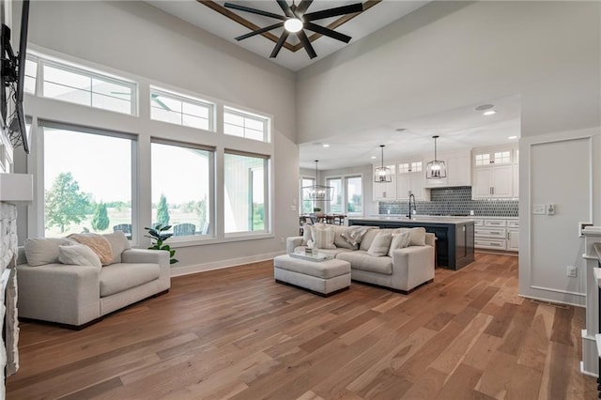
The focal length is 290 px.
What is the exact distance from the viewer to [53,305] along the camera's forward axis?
109 inches

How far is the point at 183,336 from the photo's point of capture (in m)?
2.59

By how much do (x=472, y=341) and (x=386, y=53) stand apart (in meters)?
4.58

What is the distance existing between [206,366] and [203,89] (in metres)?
4.55

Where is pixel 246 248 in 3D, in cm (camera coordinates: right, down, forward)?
(-109, 97, 576)

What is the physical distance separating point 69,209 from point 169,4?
11.3ft

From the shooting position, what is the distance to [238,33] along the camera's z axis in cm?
527

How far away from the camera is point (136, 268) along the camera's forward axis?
11.1 feet

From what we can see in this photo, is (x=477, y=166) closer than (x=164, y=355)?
No

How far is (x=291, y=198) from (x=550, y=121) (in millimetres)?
4637

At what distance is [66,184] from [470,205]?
8.65 m

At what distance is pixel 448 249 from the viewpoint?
5.13 meters

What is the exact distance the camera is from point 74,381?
76.5 inches

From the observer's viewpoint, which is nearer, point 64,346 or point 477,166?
point 64,346

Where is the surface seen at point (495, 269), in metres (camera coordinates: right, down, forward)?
(3.48, 1.23, 5.11)

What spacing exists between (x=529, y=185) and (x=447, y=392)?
2936 millimetres

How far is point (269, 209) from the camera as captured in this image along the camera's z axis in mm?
6207

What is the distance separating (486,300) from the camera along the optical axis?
138 inches

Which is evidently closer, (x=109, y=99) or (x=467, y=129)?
(x=109, y=99)

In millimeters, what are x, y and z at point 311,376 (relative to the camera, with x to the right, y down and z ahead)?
(75, 1228, 1996)

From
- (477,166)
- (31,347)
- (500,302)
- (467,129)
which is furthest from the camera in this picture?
(477,166)

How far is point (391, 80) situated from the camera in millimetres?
4969

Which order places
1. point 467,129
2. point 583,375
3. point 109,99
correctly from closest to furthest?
point 583,375, point 109,99, point 467,129
